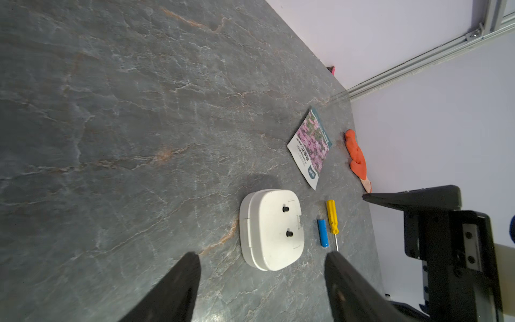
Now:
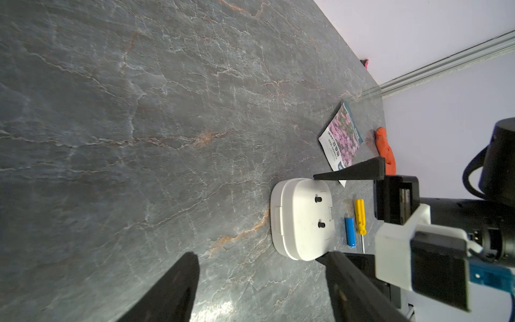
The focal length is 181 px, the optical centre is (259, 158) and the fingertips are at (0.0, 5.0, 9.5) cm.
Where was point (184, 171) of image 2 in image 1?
[141, 191]
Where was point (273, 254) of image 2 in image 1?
[242, 265]
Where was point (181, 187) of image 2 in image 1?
[138, 208]
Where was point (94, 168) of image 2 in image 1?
[32, 198]
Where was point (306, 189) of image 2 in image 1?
[273, 200]
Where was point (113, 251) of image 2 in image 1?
[57, 285]
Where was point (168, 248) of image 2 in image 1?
[124, 273]
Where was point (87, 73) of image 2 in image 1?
[22, 99]
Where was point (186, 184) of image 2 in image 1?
[144, 205]
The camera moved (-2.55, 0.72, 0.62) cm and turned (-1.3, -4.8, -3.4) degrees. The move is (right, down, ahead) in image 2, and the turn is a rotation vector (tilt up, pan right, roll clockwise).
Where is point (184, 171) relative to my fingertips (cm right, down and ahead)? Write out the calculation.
Same point in image 1: (141, 191)
Lens distortion: small
With the camera's turn undone = (141, 191) rotated by (1.3, 4.8, 3.4) degrees = (160, 179)
Disparity in x = 160 - 184 = -24 px
Pixels from centre = 160 - 259 = -99 px
Depth = (focal length * move right - pixels from centre * move ahead) / disparity = (181 * (-2.55) - (-99) * 0.62) / (-24) = (-461.55 - (-61.38)) / (-24) = -400.17 / (-24) = 16.7 cm
Right of the camera = (x - centre x) * depth / focal length = (184 - 259) * 16.7 / 181 = -6.9 cm
Down from the camera = (y - centre y) * depth / focal length = (171 - 158) * 16.7 / 181 = 1.2 cm
From the fingertips = (right, down, depth) - fingertips = (-6.9, 1.2, 16.7) - (0.0, 5.0, 9.5) = (-6.9, -3.8, 7.2) cm
Is that point where the fingertips would close? no
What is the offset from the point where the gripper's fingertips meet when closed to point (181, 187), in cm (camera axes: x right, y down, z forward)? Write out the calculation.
Same point in image 1: (138, 208)
Lens distortion: small
With the camera's turn undone = (138, 208) rotated by (1.3, 4.8, 3.4) degrees = (157, 195)
Disparity in x = 157 - 181 = -24 px
Pixels from centre = 157 - 259 = -102 px
Depth = (focal length * move right - pixels from centre * move ahead) / disparity = (181 * (-2.55) - (-102) * 0.62) / (-24) = (-461.55 - (-63.24)) / (-24) = -398.31 / (-24) = 16.6 cm
Right of the camera ≈ -7.1 cm
Down from the camera ≈ 2.4 cm
From the fingertips = (right, down, depth) - fingertips = (-7.1, 2.4, 16.6) - (0.0, 5.0, 9.5) = (-7.1, -2.6, 7.1) cm
Is that point where the fingertips would close? no
